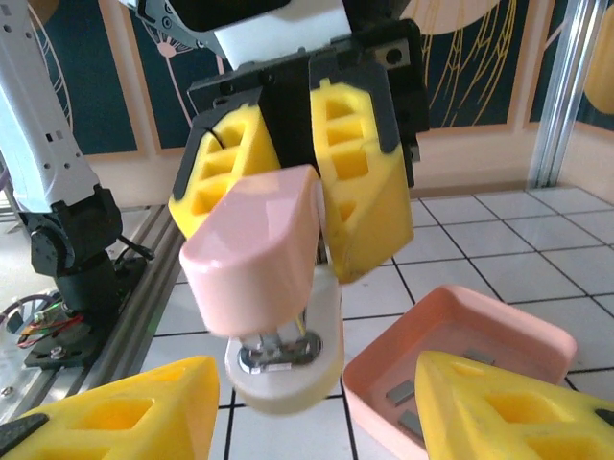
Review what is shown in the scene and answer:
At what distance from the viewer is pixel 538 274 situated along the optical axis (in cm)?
47.7

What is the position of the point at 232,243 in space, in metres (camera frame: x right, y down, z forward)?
(-0.013, 0.002, 0.068)

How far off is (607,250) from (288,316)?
0.61 meters

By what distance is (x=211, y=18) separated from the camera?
12.8 centimetres

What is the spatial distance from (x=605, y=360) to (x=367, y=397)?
9.06 inches

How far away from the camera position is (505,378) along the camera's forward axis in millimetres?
73

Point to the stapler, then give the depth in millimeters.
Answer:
[254,253], 63 millimeters

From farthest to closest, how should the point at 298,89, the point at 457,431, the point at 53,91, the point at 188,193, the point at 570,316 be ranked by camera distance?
the point at 570,316
the point at 53,91
the point at 298,89
the point at 188,193
the point at 457,431

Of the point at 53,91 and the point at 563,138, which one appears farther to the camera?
the point at 563,138

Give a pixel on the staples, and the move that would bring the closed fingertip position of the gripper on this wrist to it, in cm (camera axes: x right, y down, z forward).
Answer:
(400,391), offset (8.1, 10.5, 24.0)

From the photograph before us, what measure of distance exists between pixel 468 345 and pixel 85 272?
417mm

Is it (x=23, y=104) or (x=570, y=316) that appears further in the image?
(x=570, y=316)

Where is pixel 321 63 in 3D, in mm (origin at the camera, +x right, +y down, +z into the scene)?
(5, -60, 133)

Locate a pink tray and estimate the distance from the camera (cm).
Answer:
(537, 335), 34.6 cm

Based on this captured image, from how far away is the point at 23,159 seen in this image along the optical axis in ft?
1.15

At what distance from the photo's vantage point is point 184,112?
67.3 cm

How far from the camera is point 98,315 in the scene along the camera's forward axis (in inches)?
17.29

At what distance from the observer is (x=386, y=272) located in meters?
0.50

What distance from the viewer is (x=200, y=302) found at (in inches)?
2.73

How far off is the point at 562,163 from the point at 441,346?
22.48 inches
